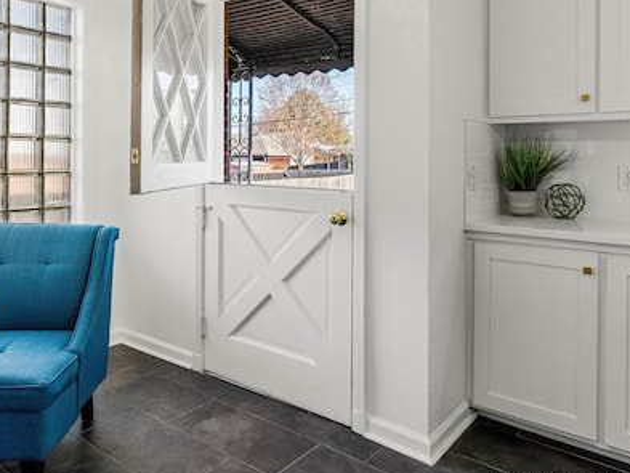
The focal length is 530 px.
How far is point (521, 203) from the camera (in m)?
2.668
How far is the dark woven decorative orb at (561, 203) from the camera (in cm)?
262.2
